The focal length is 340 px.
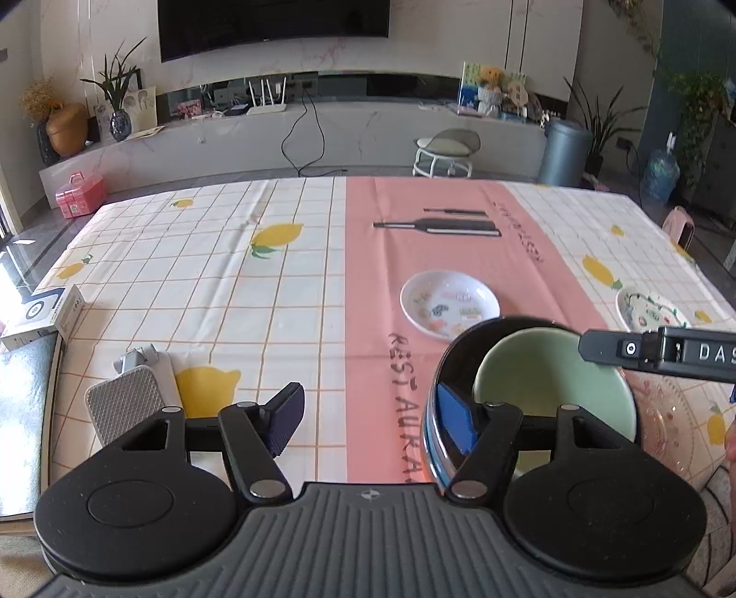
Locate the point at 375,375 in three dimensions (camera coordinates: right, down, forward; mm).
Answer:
(5, 56, 278)

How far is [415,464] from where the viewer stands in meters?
0.22

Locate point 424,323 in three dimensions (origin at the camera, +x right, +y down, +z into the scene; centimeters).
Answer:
(5.1, 1.5, 31.7)

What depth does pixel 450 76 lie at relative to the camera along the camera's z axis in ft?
5.11

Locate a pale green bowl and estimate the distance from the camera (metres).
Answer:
(552,373), 0.179 metres

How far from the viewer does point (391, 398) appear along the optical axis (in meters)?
0.26

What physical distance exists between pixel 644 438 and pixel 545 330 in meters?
0.19

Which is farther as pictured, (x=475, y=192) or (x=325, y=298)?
(x=475, y=192)

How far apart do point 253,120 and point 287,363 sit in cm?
159.2

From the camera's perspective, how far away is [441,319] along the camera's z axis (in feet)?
1.06

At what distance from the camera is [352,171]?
162.0cm

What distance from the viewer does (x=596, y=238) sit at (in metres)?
0.47

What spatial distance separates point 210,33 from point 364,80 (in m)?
0.89

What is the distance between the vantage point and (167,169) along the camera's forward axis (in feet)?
4.99

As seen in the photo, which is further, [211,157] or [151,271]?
[211,157]

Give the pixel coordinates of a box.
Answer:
[42,318]

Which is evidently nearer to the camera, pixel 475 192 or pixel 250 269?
pixel 250 269

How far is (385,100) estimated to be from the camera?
1.63 m

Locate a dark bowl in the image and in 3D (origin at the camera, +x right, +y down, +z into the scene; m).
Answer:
[460, 364], at (0.050, 0.031, 0.182)

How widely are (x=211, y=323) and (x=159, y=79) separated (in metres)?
1.98
